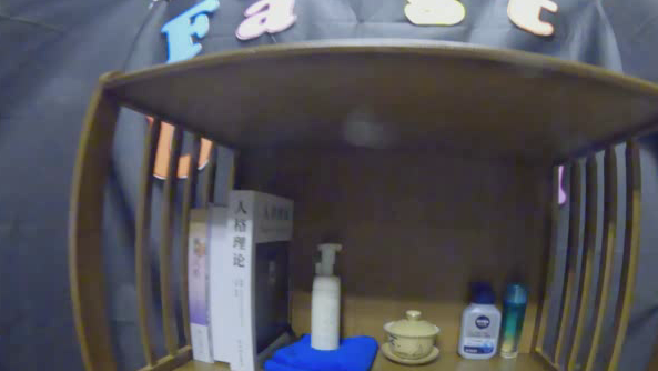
How far apart are the saucer at pixel column 412, row 358 and point column 451, row 149 in real space, point to point? Answer in a sentence.
It's about 14.4 in.
Depth to the folded blue cloth at pixel column 322, row 361, please. Tell me briefly.
16.5 in, roughly.
What's the depth of point column 536, row 231 in this frame? Tell me briefly.
About 19.9 in from the camera.
Compute the depth of the white pump bottle at pixel column 326, row 298 in camera coordinates. Tell me briefly.
About 20.5 in.
How far is the top board at pixel column 394, row 97 from where the picture was taken? Tell me briefly.
13.6 in, roughly.
How much farther than point column 463, row 99 is point column 567, row 30 from the camera? Tell me briefly.
21.3 in.
what depth is point column 631, row 31 at
Tell me briefly.
26.7 in or so.
Which one's further back, point column 189, row 71 or the saucer at pixel column 412, row 358? Answer in a sentence.
The saucer at pixel column 412, row 358 sits farther back.
